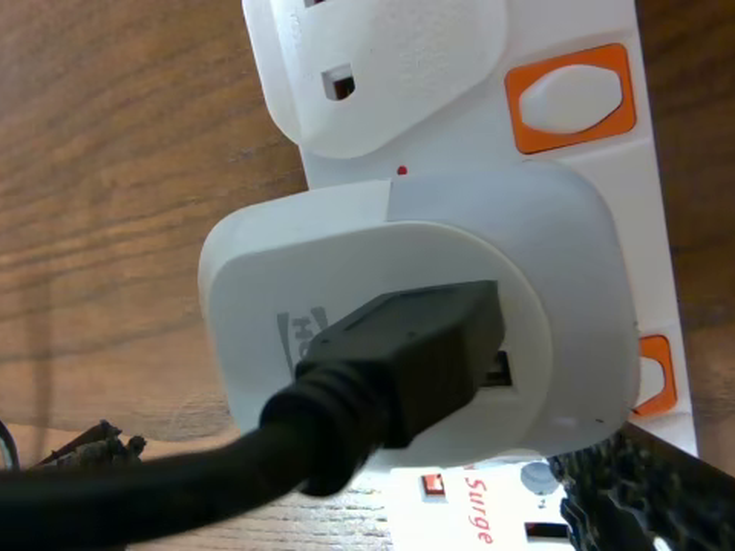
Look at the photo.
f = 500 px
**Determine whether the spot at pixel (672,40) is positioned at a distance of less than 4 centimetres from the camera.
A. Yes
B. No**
B.

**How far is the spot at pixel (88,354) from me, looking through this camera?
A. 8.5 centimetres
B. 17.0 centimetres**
B.

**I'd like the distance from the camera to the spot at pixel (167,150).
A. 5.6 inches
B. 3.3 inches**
A.

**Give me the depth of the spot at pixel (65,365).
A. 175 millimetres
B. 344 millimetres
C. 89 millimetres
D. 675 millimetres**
A.

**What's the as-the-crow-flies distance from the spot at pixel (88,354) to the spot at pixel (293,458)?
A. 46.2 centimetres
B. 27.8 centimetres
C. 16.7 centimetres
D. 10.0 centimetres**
C.

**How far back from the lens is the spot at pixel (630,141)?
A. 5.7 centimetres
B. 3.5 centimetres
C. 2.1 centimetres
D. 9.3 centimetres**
D.

